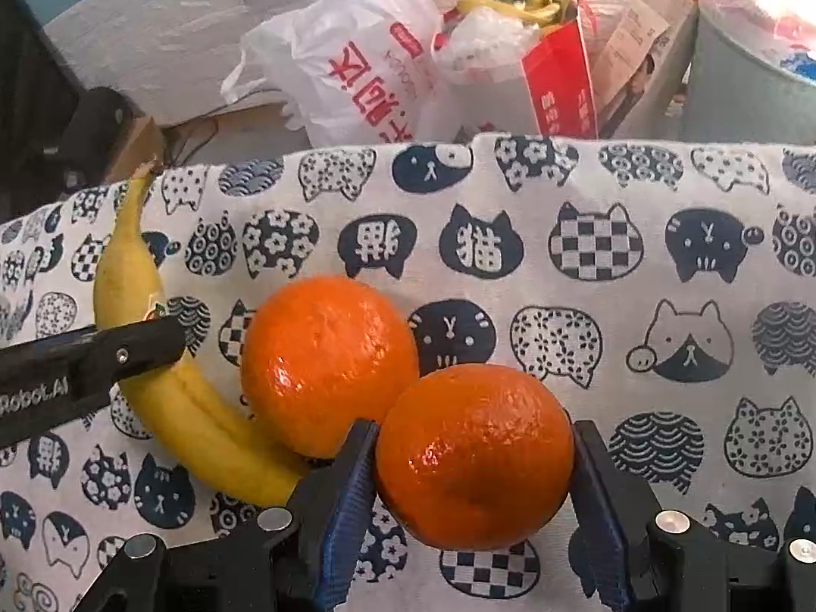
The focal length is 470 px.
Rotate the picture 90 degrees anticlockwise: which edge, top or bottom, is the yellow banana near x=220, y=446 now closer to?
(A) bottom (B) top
A
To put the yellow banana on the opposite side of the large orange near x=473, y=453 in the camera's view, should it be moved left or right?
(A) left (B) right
B
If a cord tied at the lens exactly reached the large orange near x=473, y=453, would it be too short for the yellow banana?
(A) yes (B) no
A
